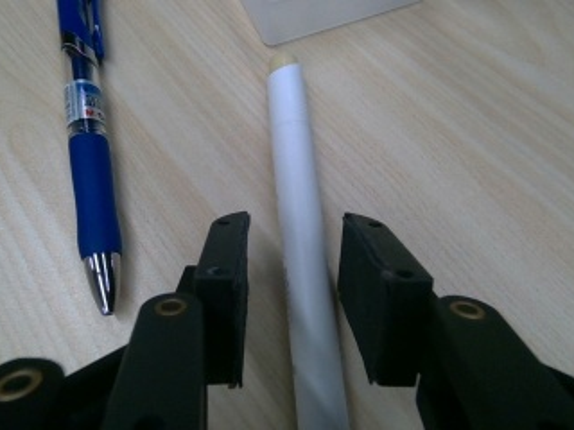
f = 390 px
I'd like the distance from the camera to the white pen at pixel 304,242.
9.3 cm
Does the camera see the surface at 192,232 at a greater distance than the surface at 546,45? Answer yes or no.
No
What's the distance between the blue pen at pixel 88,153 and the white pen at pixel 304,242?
7.1 cm
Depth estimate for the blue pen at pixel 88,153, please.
11.2 cm
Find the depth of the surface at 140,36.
14.1 cm
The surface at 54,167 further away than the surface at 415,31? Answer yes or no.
No
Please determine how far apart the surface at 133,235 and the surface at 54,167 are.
3.6 cm
